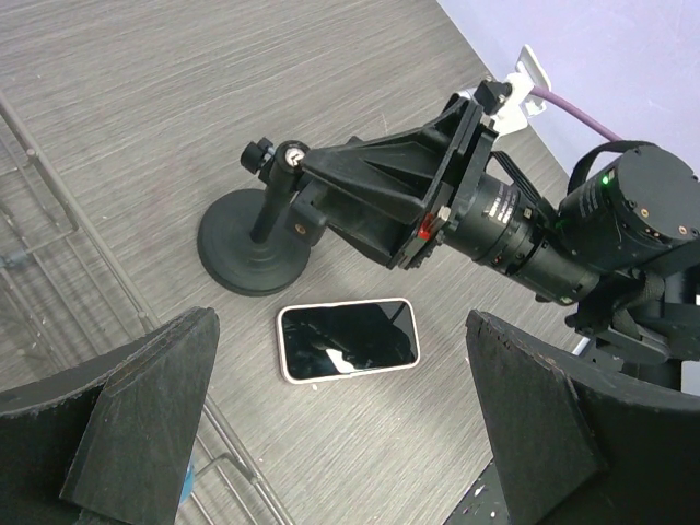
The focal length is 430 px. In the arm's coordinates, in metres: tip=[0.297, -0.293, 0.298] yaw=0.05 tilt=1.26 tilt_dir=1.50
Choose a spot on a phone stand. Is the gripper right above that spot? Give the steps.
Phone stand: pixel (252, 254)
Going straight down, the gripper lands at: (234, 384)
Error right in the picture: about 0.002 m
Error up in the picture: about 0.120 m
Picture right, in the arm's axes = (cos(yaw), sin(yaw)) = (cos(0.05), sin(0.05)) = (0.999, 0.050)
Picture up, in the arm's axes = (-sin(yaw), cos(yaw)) = (-0.050, 0.999)
Move = error right * picture right + error up * picture up = 0.002 * (0.999, 0.050) + 0.120 * (-0.050, 0.999) = (-0.004, 0.120) m
Goal = tip + move = (0.297, -0.293) + (-0.004, 0.120) = (0.293, -0.173) m
Length of the move = sqrt((-0.004)^2 + 0.120^2) = 0.120 m
Lined up (within 0.02 m)? 0.120 >= 0.02, so no
